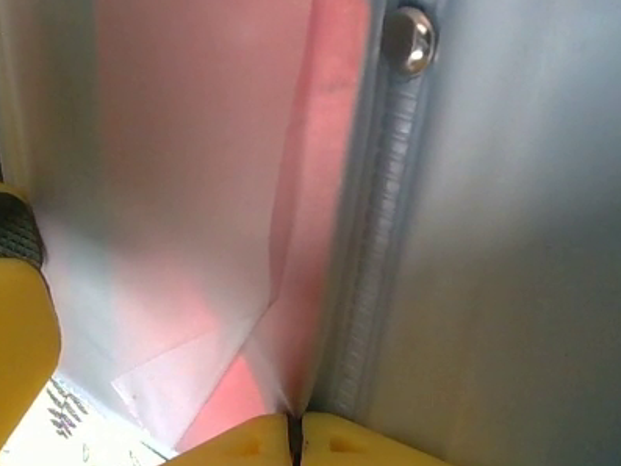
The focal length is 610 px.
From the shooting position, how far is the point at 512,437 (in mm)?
72

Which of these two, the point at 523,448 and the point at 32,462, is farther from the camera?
the point at 32,462

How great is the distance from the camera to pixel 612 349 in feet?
0.204

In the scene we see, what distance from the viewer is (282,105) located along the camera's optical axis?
7.1 cm

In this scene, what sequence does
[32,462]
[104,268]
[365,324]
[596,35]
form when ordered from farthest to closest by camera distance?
1. [32,462]
2. [104,268]
3. [365,324]
4. [596,35]

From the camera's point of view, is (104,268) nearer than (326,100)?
No

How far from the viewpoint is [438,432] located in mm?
78

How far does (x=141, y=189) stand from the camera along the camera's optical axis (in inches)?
3.57

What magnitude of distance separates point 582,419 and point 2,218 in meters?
0.091

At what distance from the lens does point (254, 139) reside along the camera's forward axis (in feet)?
0.245

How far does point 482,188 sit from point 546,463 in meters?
0.033

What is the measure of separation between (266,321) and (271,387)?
1.1cm

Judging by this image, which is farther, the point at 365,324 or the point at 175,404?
the point at 175,404

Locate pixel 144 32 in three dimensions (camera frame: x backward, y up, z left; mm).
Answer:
(-80, 27, 22)

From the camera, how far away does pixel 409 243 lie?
7.0cm

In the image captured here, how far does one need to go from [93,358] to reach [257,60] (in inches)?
2.99

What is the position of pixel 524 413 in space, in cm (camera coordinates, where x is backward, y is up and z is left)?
(-7.0, -2.0, -2.4)

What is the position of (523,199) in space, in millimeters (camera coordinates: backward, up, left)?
(-61, 3, -21)

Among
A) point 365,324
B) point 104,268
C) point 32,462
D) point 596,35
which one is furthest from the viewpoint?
point 32,462

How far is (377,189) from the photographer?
69mm

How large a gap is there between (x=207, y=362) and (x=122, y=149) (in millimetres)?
35

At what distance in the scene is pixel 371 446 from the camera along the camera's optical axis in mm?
79
